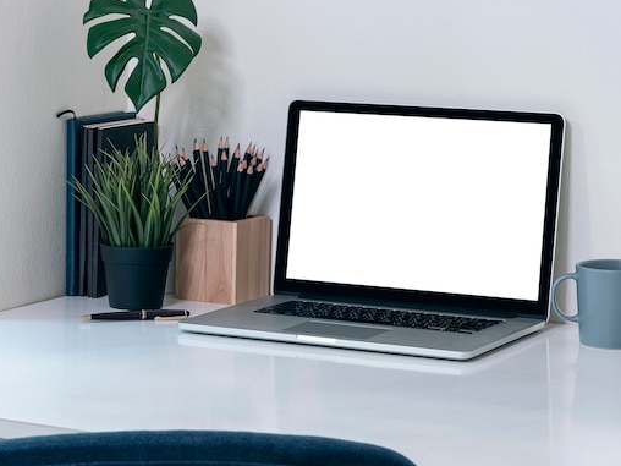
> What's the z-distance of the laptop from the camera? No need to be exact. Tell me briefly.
Its depth is about 2.1 meters.
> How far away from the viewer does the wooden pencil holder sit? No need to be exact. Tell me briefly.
The wooden pencil holder sits about 2.1 meters away.
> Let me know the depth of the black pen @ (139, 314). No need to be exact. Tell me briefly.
I'd say 2.0 meters.
